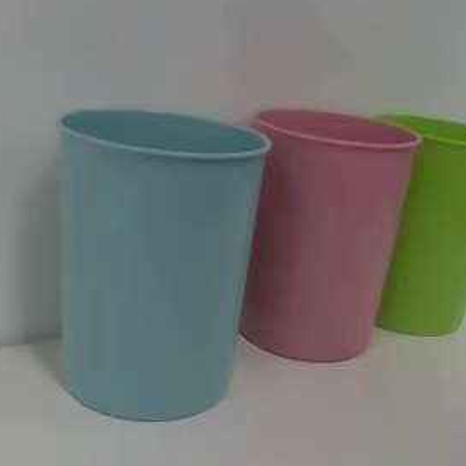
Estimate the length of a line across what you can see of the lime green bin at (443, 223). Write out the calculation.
Physical size ~ 25.9 cm
Edge pixels: (446, 121), (446, 334)
Size in the image = 334 - 121 = 213 px
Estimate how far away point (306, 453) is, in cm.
53.7
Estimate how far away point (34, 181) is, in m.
0.577
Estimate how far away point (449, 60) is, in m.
0.812
